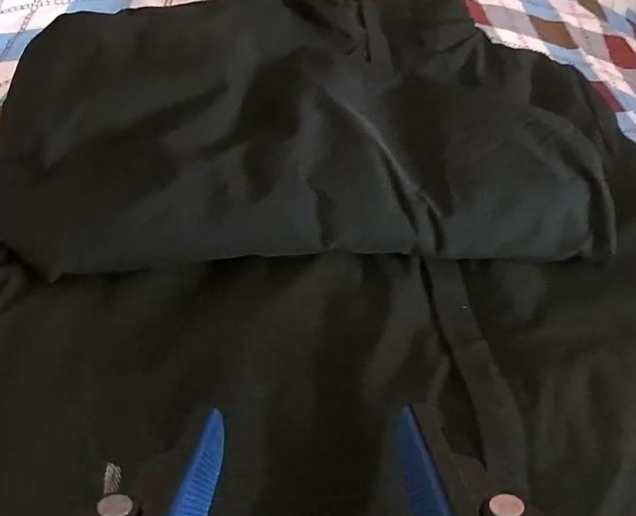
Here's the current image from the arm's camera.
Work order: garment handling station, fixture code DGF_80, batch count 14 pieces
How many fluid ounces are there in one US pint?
There are 16 US fluid ounces in one US pint.
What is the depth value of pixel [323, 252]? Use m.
0.238 meters
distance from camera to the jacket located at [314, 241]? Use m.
0.222 meters
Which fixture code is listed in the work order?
DGF_80
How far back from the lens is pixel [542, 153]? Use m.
0.277 meters
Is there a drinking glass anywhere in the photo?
No, there isn't one.
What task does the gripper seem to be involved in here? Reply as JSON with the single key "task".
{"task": "folding a dark garment"}
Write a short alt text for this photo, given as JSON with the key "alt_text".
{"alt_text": "Two blue gripper fingertips in front of a dark, partly folded garment lying on a checked cloth"}
